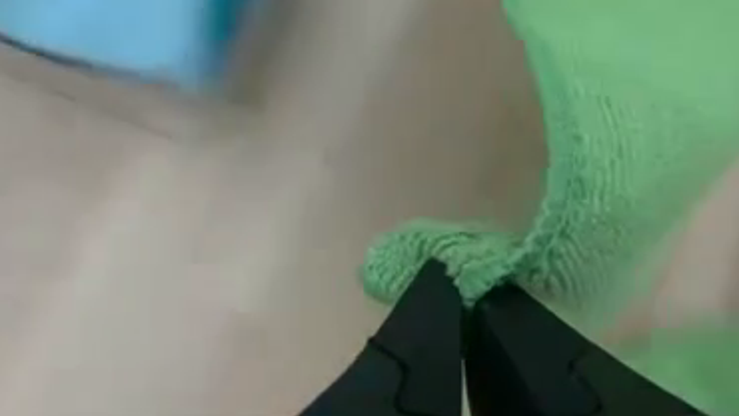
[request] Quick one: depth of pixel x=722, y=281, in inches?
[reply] About 14.2 inches
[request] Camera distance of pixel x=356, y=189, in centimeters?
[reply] About 35.4 centimeters
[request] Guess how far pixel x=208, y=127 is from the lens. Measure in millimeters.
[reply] About 355 millimeters
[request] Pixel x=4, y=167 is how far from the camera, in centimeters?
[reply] About 34.0 centimeters
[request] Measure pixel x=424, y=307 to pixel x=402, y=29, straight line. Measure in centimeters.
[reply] About 31.5 centimeters
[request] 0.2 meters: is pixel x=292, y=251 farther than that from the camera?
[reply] Yes
